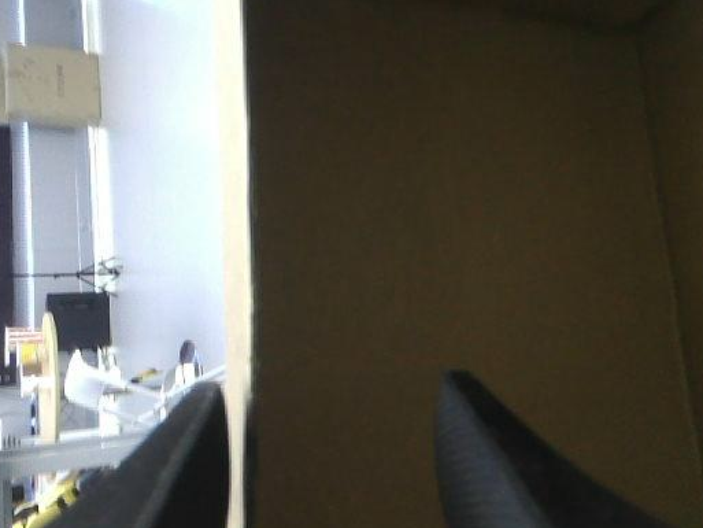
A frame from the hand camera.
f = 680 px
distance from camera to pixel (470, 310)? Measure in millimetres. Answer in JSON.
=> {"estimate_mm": 166}
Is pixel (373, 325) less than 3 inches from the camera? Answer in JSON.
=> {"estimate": false}
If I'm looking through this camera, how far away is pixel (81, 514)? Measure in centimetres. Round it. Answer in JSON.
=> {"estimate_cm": 8}
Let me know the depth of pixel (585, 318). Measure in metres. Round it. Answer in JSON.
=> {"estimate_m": 0.18}
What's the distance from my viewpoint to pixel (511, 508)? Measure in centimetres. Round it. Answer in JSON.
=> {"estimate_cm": 8}
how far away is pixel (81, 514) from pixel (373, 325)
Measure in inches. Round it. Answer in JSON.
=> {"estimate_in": 3}
